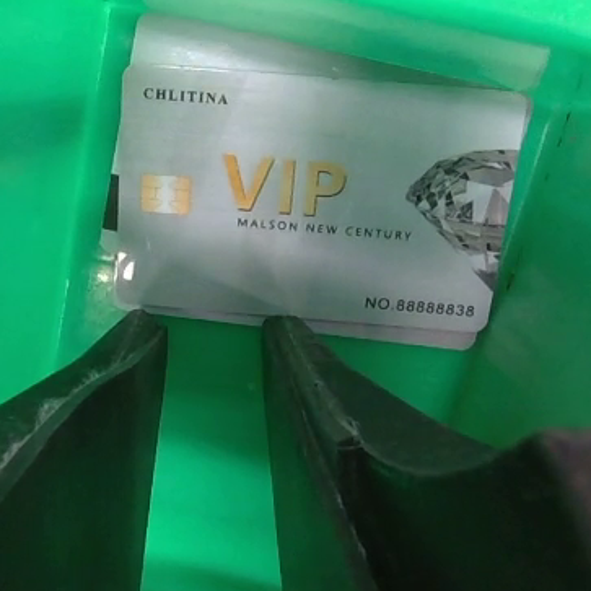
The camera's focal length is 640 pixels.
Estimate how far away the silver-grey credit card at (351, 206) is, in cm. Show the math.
Physical span ≈ 8.7 cm
Edge pixels: (119, 190), (506, 218)
Apparent span = √((506 − 119)² + (218 − 190)²) = 388 px
Depth = focal length × physical span / apparent span = 640 × 8.7 / 388 = 14.4 cm
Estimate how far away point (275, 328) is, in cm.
13.3
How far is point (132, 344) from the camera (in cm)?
11.7
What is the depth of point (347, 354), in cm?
15.4
